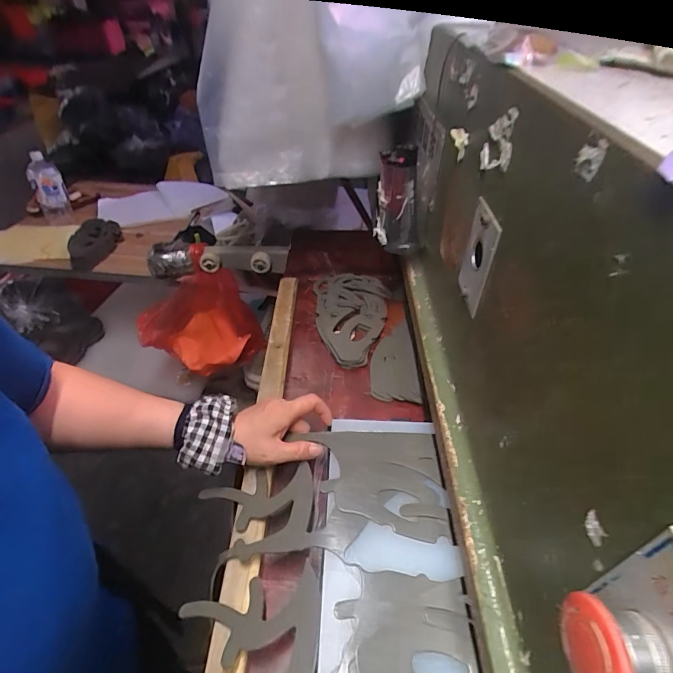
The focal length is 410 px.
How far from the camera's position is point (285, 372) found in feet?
1.87

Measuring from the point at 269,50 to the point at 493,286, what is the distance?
37.0 centimetres

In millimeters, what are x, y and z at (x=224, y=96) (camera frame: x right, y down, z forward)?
(-148, -318, 539)

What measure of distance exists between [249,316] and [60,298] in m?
0.86

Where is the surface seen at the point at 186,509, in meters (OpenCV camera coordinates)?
(-0.444, 0.512, 1.204)

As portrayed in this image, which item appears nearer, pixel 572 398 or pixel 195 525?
pixel 572 398

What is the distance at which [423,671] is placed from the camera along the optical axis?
1.010 feet

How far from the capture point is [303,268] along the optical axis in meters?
0.78

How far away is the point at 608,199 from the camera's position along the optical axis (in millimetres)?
193

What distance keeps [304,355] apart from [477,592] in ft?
1.28

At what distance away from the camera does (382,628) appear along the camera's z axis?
12.89 inches

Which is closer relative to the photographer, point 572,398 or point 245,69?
point 572,398

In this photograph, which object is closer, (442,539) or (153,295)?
(442,539)

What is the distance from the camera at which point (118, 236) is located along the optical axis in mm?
1162

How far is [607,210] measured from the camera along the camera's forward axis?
19.4 cm

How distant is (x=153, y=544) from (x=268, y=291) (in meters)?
0.78

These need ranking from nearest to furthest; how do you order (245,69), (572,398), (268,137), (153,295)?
(572,398), (245,69), (268,137), (153,295)

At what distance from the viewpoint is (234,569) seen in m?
0.38

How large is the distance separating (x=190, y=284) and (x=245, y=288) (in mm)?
141

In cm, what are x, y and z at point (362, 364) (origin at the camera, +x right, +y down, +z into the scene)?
(3.8, 4.1, 59.8)

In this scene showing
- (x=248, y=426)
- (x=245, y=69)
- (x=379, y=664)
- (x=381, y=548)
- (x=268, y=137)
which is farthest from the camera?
(x=268, y=137)

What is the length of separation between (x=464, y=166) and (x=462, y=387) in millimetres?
225

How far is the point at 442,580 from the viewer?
0.35 metres
